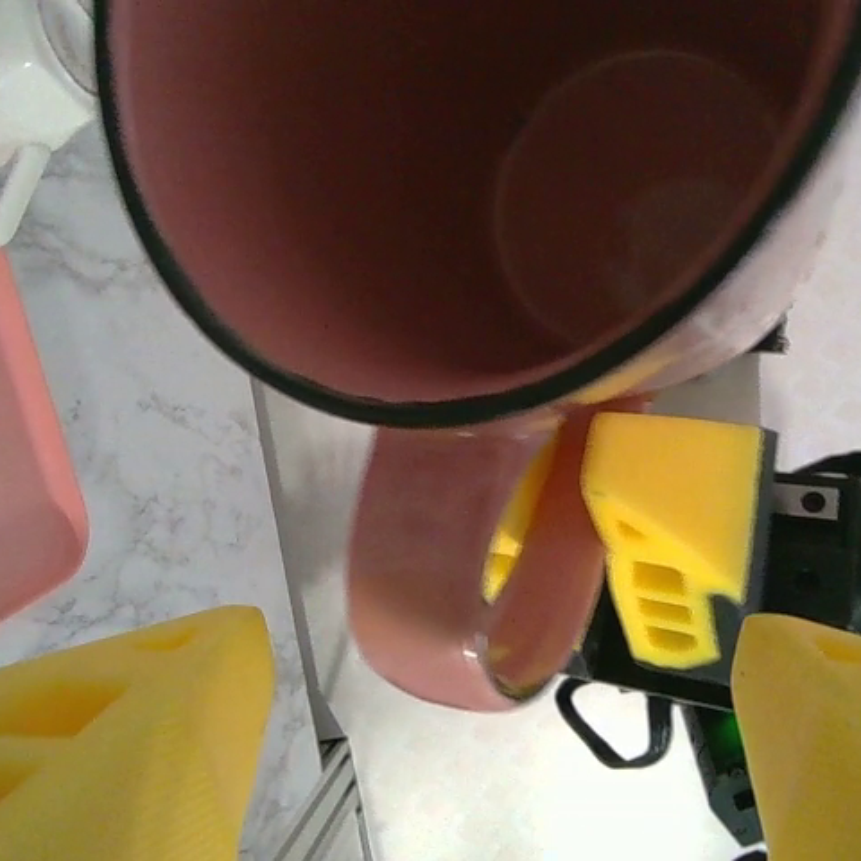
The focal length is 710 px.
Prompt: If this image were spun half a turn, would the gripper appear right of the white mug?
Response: no

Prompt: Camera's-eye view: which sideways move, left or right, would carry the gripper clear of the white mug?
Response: right

